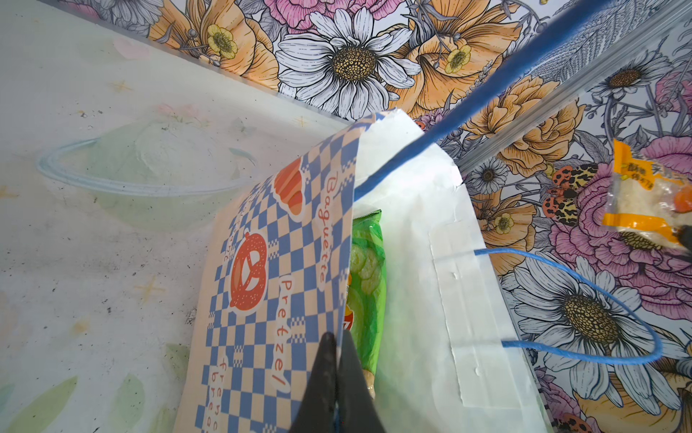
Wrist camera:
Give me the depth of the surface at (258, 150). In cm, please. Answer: The depth is 48.0 centimeters.
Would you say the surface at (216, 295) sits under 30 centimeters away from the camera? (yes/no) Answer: yes
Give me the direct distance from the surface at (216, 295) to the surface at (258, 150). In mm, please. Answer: They're about 338 millimeters apart.
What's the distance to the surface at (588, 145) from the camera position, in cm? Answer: Around 62.7 centimeters.
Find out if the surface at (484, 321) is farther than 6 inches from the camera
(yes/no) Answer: yes
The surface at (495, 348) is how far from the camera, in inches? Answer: 7.9 inches or so.
